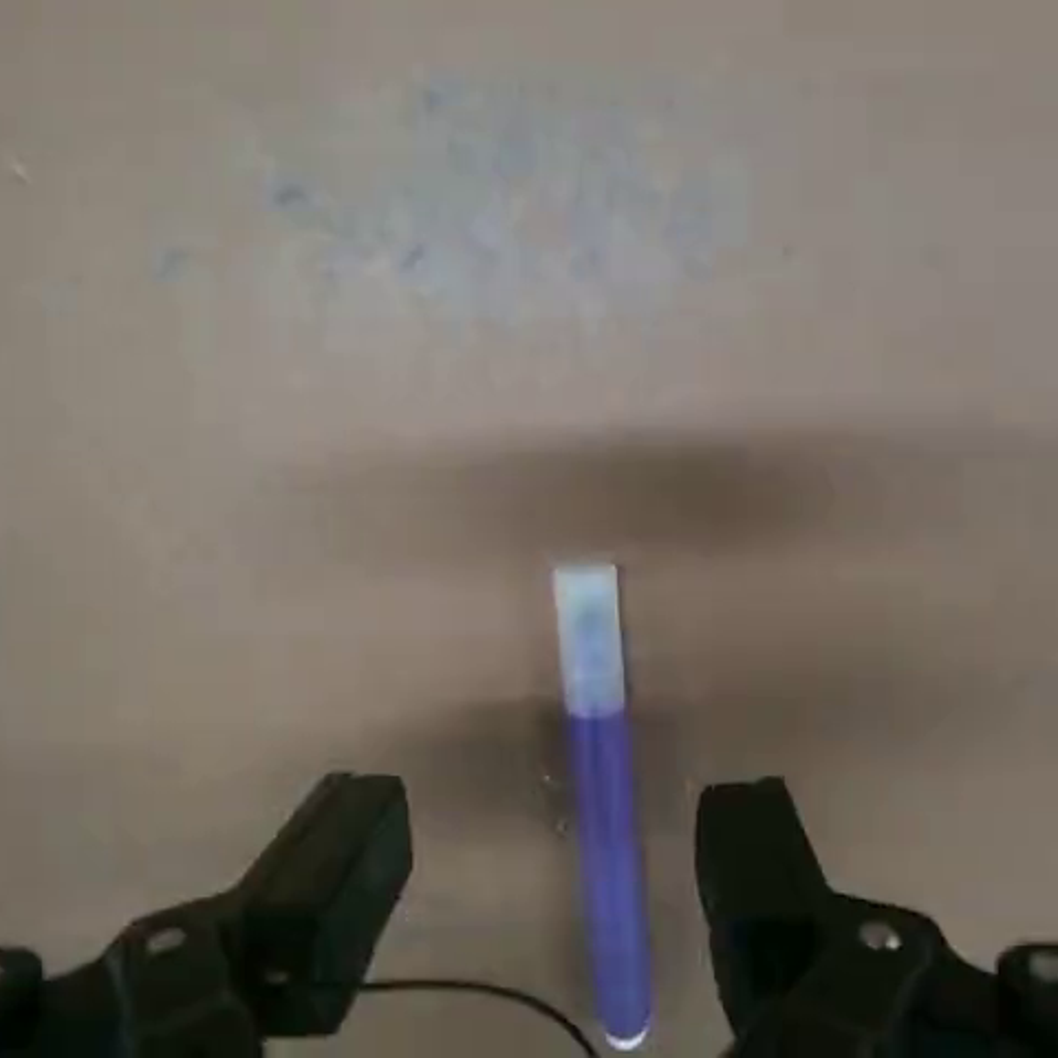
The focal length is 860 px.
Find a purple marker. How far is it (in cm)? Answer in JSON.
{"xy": [585, 589], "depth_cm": 21.2}
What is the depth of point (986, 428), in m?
0.21
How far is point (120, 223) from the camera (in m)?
0.20
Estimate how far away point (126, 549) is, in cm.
21.5
